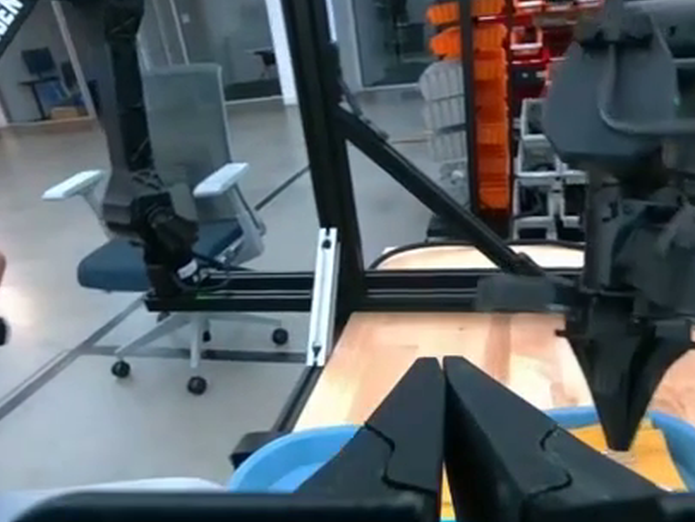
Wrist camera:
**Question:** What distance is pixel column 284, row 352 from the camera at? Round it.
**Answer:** 85 in

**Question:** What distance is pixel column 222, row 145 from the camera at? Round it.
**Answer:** 85 in

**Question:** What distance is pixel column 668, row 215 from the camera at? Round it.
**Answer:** 12 in

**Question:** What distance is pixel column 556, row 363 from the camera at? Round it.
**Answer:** 20 in

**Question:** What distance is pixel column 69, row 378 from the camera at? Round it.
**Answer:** 87 in

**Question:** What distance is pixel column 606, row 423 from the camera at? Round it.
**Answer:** 13 in

